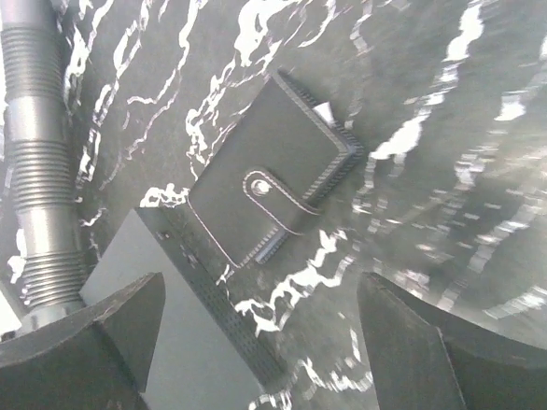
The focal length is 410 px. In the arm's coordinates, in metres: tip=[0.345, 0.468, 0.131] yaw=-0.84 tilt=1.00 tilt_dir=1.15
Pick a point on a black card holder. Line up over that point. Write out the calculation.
Black card holder: at (286, 156)
Where the gripper would land: (356, 260)
Offset right in the picture ≈ -0.031 m
Offset up in the picture ≈ 0.060 m
Picture right, in the arm's axes = (cos(yaw), sin(yaw)) = (cos(-0.84), sin(-0.84)) = (0.667, -0.745)
Picture up, in the arm's axes = (-sin(yaw), cos(yaw)) = (0.745, 0.667)
Move = offset right × picture right + offset up × picture up = -0.031 × (0.667, -0.745) + 0.060 × (0.745, 0.667) = (0.024, 0.063) m
Goal = tip + move = (0.345, 0.468) + (0.024, 0.063) = (0.369, 0.531) m
Length of the move = √(0.024² + 0.063²) = 0.067 m
Lined up to begin with (within 0.02 m)? 0.067 ≥ 0.02, so no
